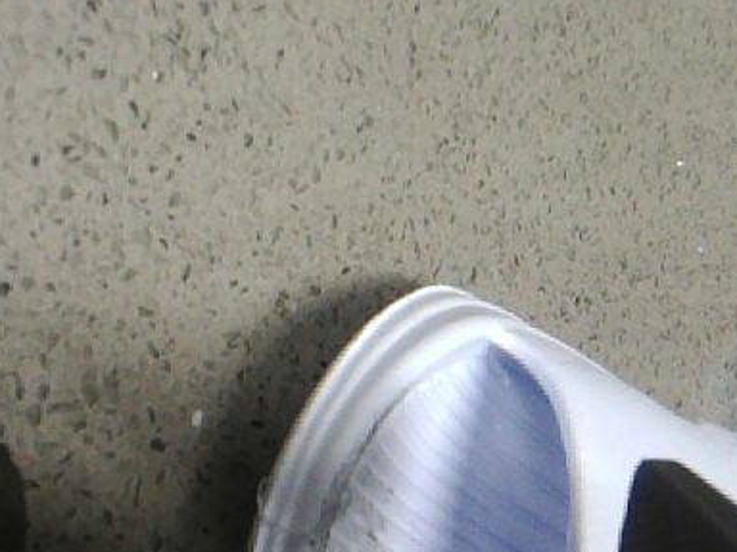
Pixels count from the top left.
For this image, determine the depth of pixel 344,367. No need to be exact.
151 millimetres.

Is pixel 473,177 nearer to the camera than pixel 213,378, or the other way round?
That would be pixel 213,378.

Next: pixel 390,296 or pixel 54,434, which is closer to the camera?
Closer: pixel 54,434

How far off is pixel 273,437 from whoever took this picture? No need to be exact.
169 millimetres.

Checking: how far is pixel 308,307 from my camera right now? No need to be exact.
It's roughly 178 millimetres from the lens.

